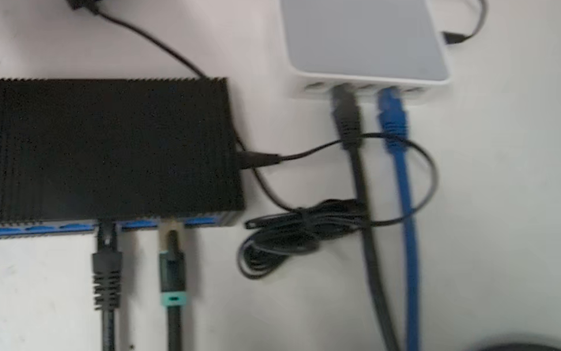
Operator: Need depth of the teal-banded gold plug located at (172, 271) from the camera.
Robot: Close to 0.167 m.
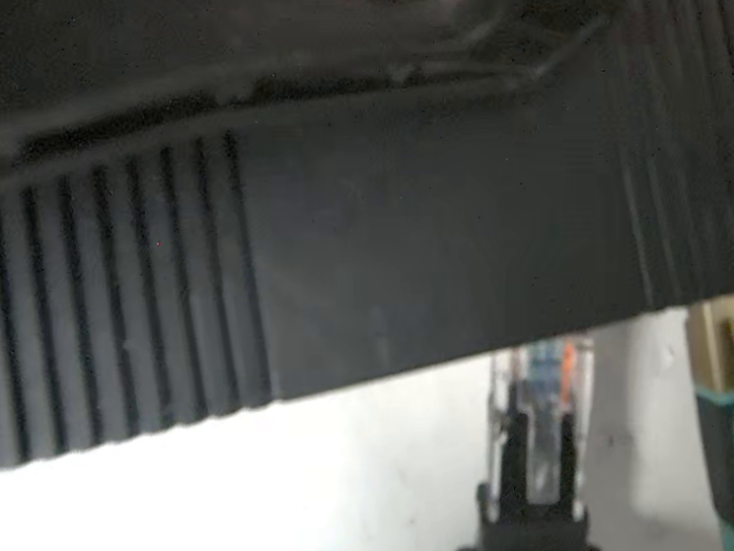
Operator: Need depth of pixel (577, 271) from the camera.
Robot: Close to 0.073 m.
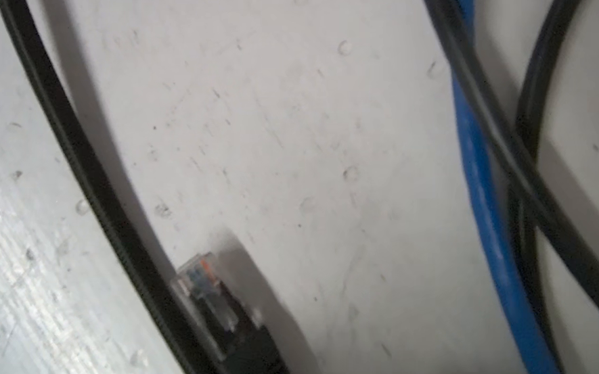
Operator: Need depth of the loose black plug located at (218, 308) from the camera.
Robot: Close to 0.110 m.
